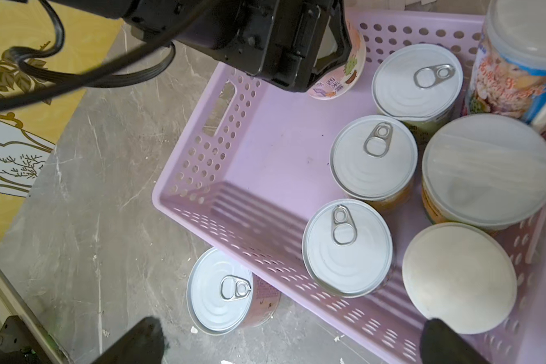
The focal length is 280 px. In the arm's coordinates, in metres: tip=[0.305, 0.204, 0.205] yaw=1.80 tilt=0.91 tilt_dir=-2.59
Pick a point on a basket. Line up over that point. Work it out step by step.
Basket: at (208, 165)
Where the gripper would land: (358, 312)
Gap right in the image ≈ -0.175 m
Gap up in the image ≈ 0.152 m
Image right, in the arm's axes = (cos(yaw), sin(yaw)) = (cos(1.80), sin(1.80)) = (-0.227, 0.974)
Image up, in the arm's axes = (-sin(yaw), cos(yaw)) = (-0.974, -0.227)
Move = gap right · image right + gap up · image up = -0.175 · (-0.227, 0.974) + 0.152 · (-0.974, -0.227) = (-0.108, -0.205) m
Goal = tip + move = (0.305, 0.204) + (-0.108, -0.205) = (0.197, -0.001) m
Length of the move = √((-0.108)² + (-0.205)²) = 0.232 m
Lined up already (within 0.02 m)? 0.232 ≥ 0.02, so no
